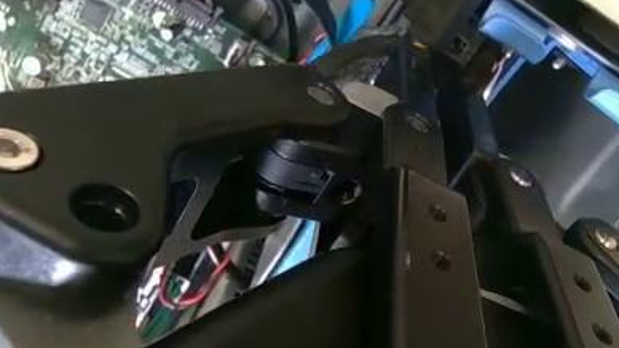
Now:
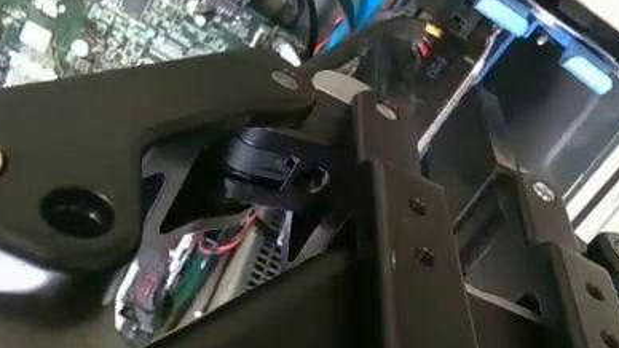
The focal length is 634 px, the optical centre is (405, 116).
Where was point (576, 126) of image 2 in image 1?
[598, 165]
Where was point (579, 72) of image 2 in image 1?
[609, 107]
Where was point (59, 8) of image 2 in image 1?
[8, 21]
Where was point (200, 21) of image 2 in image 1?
[167, 35]
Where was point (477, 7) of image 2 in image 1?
[483, 27]
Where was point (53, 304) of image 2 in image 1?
on the gripper
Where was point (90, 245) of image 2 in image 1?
on the gripper
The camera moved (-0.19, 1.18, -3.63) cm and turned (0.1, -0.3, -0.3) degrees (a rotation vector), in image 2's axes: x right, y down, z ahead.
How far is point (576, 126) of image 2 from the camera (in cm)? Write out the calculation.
Same point in image 1: (598, 165)
Lens distortion: small
With the camera's turn undone = (598, 165) rotated by (-0.1, 0.3, 0.3) degrees = (601, 167)
Parallax in y = 167 - 126 = 41 px
Pixels from centre = 167 - 116 = 51 px
Depth = (focal length * move down - pixels from centre * move ahead) / parallax = (634 * 1.18 - 51 * (-3.63)) / 41 = (748.12 - (-185.13)) / 41 = 933.25 / 41 = 22.8 cm
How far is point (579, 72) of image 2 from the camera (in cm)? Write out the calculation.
Same point in image 1: (609, 107)
Lens distortion: small
With the camera's turn undone = (609, 107) rotated by (-0.1, 0.3, 0.3) degrees = (613, 109)
Parallax in y = 109 - 72 = 37 px
Pixels from centre = 109 - 116 = -7 px
Depth = (focal length * move down - pixels from centre * move ahead) / parallax = (634 * 1.18 - (-7) * (-3.63)) / 37 = (748.12 - 25.41) / 37 = 722.71 / 37 = 19.5 cm
